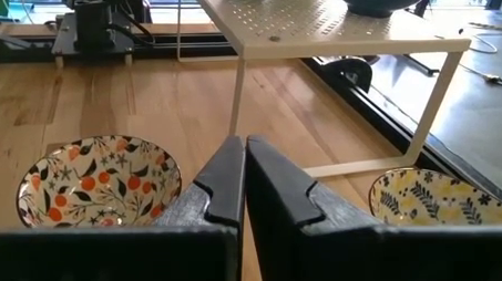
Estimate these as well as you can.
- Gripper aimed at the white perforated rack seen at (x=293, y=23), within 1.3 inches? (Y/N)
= N.
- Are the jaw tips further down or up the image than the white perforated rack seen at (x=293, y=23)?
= Down.
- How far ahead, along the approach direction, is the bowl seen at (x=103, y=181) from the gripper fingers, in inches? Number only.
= 7
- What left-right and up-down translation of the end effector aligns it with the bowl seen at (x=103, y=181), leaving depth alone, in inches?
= 4 to the left, then 5 down
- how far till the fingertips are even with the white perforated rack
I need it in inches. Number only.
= 10
